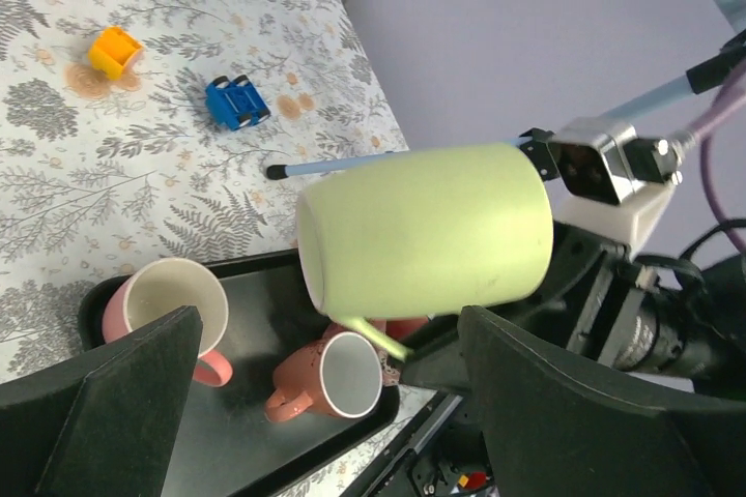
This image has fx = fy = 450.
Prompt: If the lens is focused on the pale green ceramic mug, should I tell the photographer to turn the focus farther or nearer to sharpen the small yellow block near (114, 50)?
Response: farther

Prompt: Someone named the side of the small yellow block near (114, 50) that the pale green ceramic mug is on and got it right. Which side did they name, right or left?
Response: right

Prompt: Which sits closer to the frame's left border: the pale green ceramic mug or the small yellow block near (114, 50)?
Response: the small yellow block

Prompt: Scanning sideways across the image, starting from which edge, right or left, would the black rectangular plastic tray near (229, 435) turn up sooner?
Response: left

